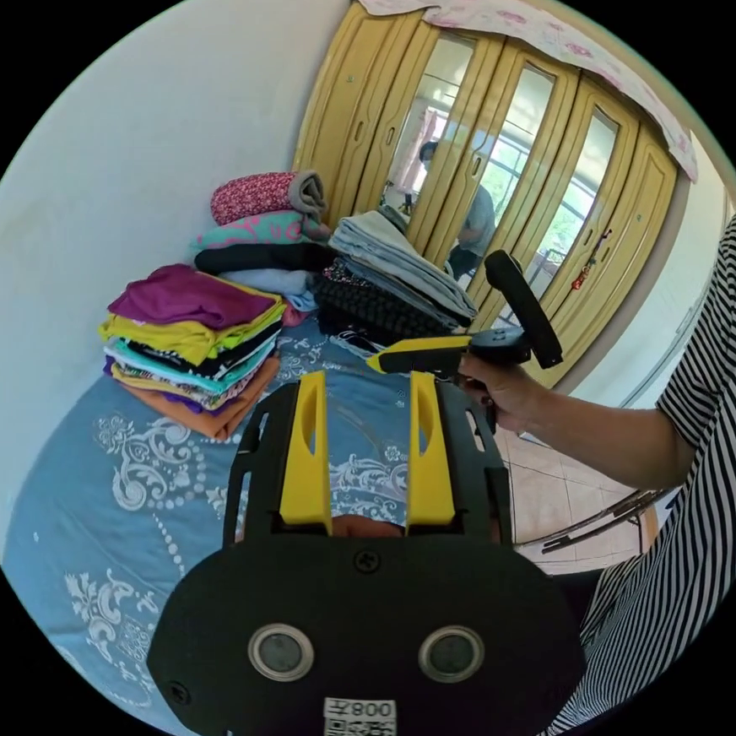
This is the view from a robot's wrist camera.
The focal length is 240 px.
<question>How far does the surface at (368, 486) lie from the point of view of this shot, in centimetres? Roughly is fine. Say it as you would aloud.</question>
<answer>Fifty-three centimetres.</answer>
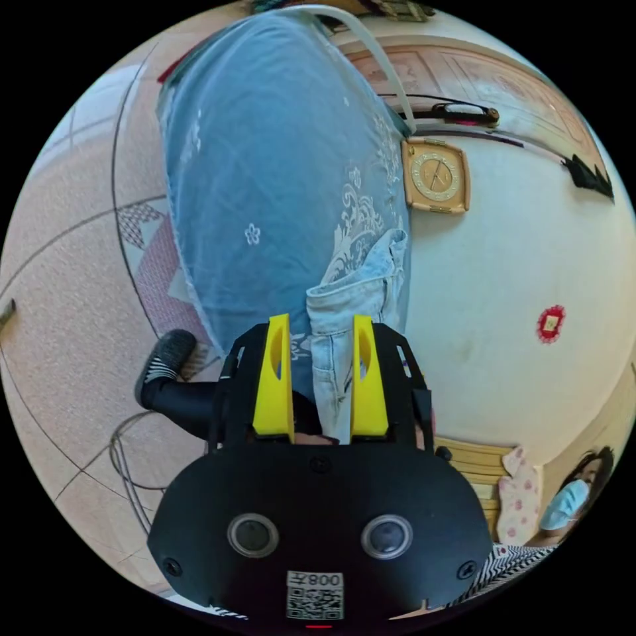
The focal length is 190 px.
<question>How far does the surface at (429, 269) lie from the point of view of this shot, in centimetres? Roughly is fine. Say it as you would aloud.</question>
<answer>One hundred fourteen centimetres.</answer>
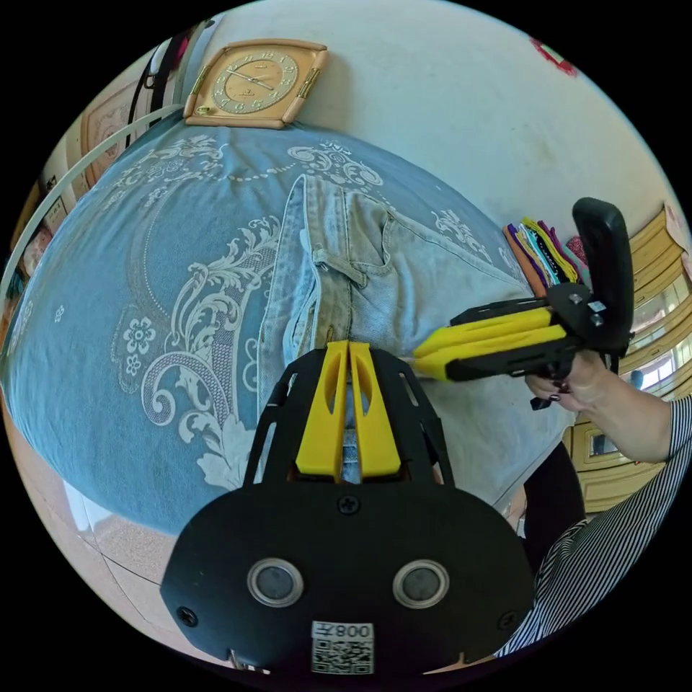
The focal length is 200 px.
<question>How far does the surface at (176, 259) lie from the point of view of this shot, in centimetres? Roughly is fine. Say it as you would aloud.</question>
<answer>Twenty centimetres.</answer>
